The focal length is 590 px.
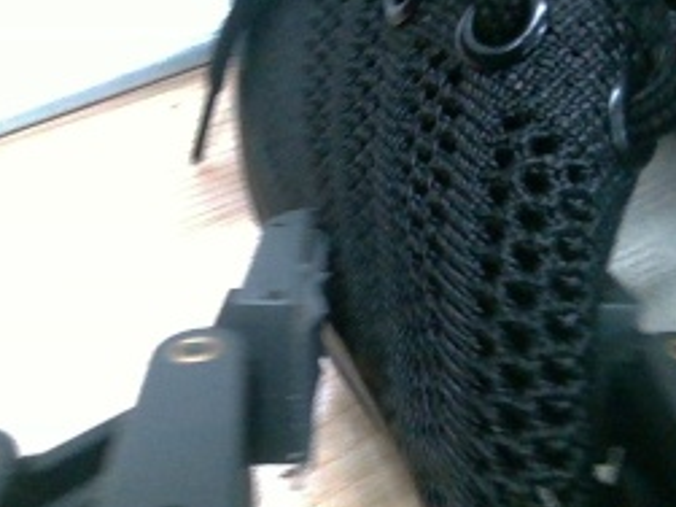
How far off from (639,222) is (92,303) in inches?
5.42

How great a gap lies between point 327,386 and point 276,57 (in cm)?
6.9

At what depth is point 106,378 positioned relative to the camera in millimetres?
136

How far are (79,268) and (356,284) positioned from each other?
8.6 cm

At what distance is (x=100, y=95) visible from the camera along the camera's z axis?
16.9 cm

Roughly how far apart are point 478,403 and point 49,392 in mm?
104

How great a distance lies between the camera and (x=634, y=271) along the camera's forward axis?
0.140m

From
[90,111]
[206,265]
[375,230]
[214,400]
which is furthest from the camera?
[90,111]

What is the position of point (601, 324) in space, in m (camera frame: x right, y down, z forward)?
(0.035, 0.009, 0.074)

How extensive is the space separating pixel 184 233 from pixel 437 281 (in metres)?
0.090

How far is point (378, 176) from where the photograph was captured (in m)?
0.086

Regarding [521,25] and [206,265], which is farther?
[206,265]

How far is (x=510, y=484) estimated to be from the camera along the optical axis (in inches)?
2.86

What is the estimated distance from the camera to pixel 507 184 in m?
0.070

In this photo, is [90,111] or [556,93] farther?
[90,111]

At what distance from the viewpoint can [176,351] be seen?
0.076 metres

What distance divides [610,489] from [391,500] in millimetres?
60

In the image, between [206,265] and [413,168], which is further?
[206,265]

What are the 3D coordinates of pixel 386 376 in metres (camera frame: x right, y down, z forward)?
(0.008, 0.019, 0.091)

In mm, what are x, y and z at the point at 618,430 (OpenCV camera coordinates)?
(37, 23, 74)

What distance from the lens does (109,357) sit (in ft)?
0.455

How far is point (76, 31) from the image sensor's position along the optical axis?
18.0cm

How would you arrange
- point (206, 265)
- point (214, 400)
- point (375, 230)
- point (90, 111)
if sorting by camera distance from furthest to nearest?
point (90, 111), point (206, 265), point (375, 230), point (214, 400)
